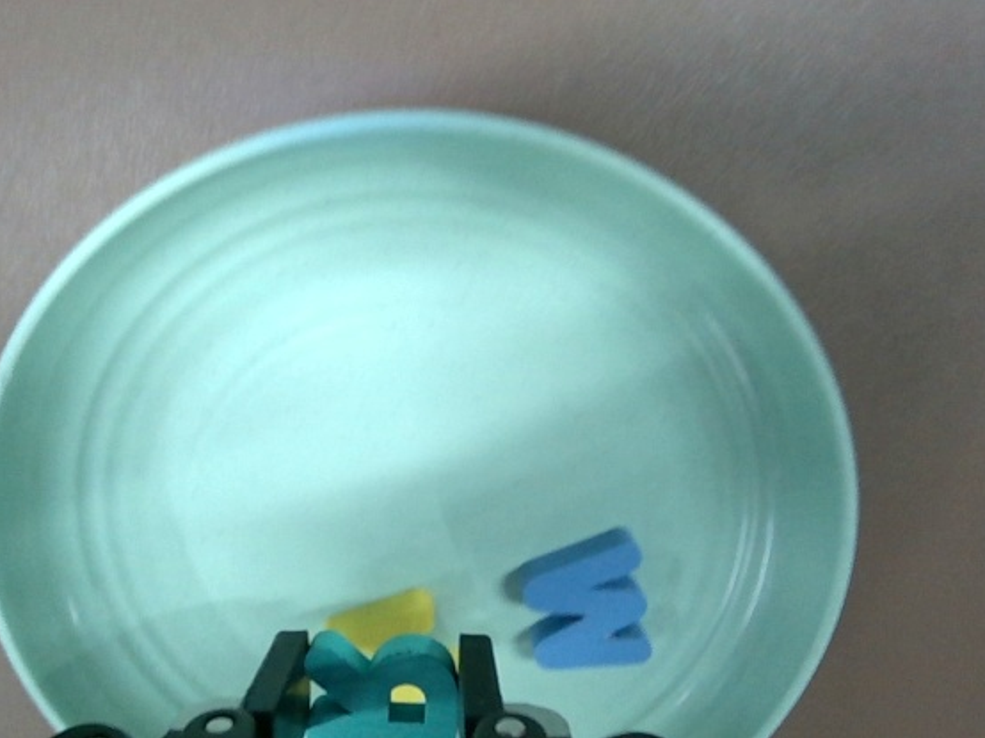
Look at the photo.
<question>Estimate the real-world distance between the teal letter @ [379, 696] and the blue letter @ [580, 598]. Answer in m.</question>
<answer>approx 0.059 metres</answer>
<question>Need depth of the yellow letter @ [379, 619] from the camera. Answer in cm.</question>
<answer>I'd say 18.3 centimetres.</answer>
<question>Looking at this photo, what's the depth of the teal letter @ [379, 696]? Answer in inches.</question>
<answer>Depth: 5.8 inches.</answer>
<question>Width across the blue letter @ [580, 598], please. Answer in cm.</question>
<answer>Around 2.8 centimetres, I'd say.</answer>
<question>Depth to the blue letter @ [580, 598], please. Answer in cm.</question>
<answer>Depth: 17.7 centimetres.</answer>
